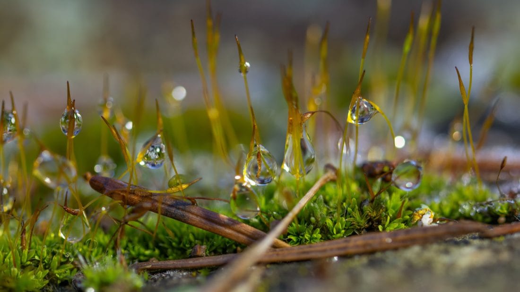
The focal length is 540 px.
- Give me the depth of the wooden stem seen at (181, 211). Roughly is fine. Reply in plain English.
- The range from the camera to the wooden stem seen at (181, 211) is 39 mm.
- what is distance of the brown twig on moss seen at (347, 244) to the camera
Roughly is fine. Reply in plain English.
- The camera sees the brown twig on moss seen at (347, 244) at a depth of 36 mm.
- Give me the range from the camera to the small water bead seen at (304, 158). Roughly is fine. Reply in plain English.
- The small water bead seen at (304, 158) is at a depth of 43 mm.
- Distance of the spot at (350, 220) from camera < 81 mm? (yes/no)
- yes
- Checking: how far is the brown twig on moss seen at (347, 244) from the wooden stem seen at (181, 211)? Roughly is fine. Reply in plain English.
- The distance separating the brown twig on moss seen at (347, 244) and the wooden stem seen at (181, 211) is roughly 12 mm.
